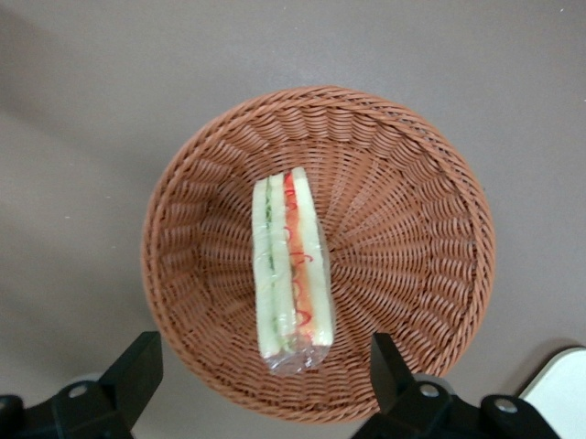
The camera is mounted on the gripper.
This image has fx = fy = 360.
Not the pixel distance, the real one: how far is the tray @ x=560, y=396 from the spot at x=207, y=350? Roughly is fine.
About 36cm
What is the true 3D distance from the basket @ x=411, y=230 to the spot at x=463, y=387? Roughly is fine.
About 19cm
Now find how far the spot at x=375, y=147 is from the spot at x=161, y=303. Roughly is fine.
About 23cm
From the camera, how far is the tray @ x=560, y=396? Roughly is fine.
About 37cm
